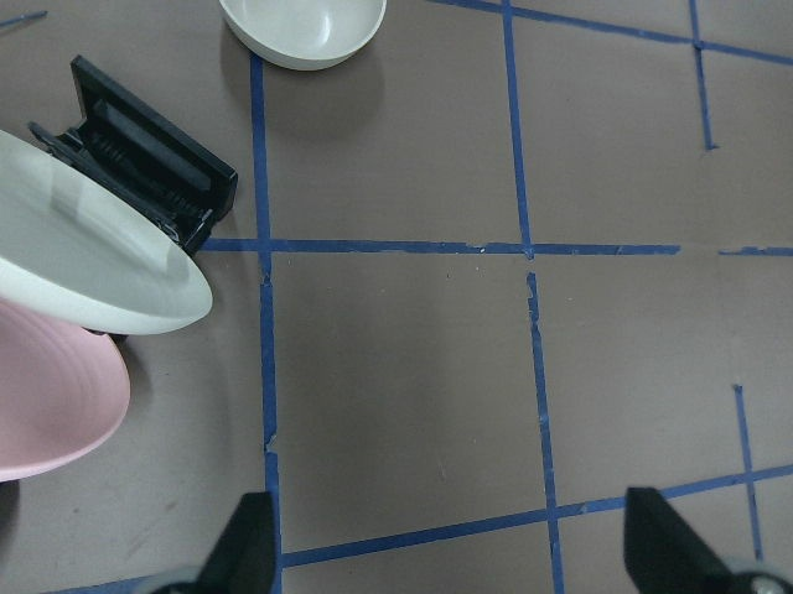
Operator: State the distance between the gripper fingertips and the pink plate @ (65, 380).
Robot: Approx. 28.7 centimetres
